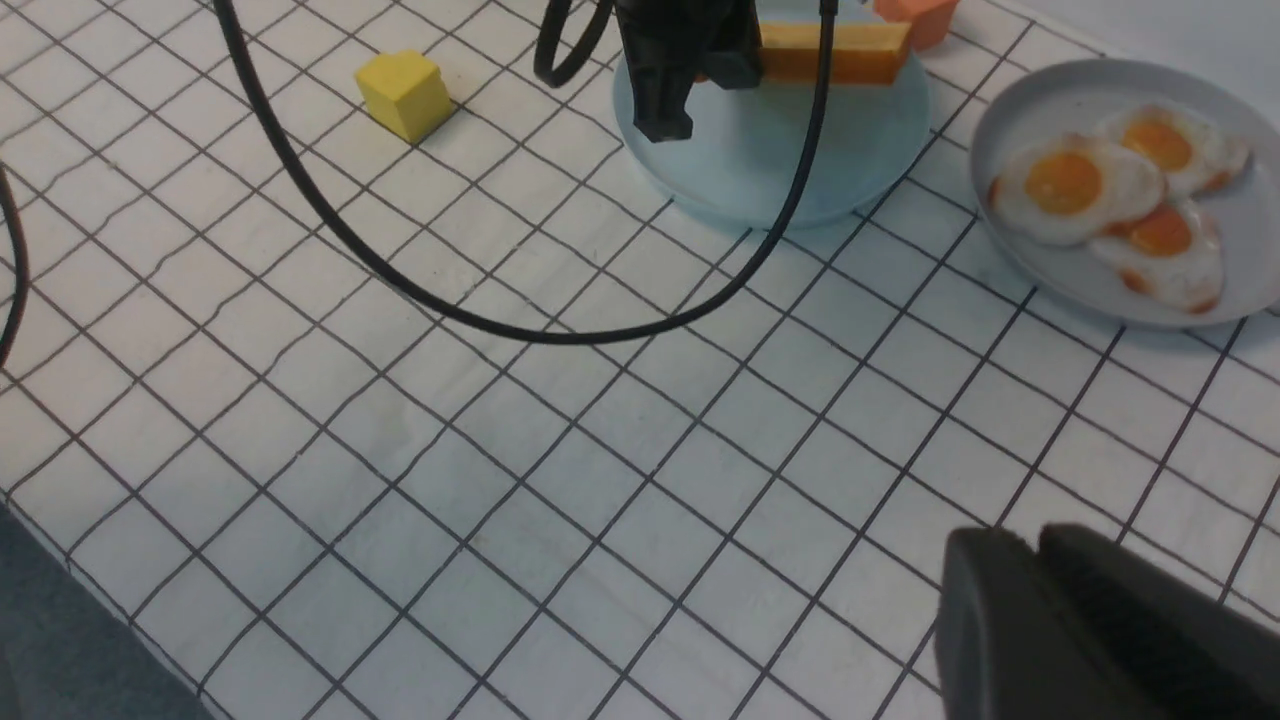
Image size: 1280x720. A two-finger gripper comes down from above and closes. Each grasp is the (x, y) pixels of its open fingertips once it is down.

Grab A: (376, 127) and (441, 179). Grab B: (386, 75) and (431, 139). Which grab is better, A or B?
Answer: B

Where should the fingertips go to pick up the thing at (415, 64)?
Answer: [[368, 147], [462, 75]]

